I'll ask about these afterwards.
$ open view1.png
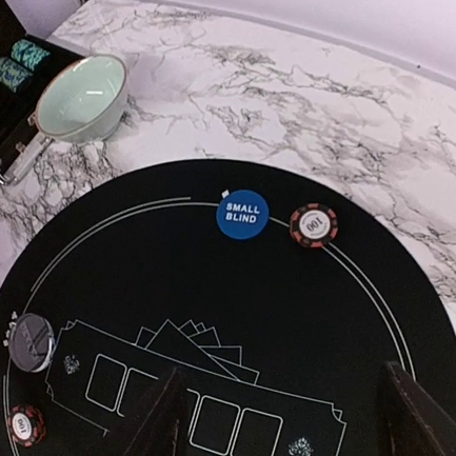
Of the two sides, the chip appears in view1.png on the right.
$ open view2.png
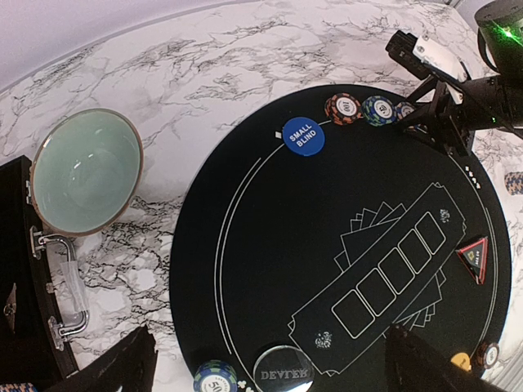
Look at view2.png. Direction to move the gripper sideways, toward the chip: right.
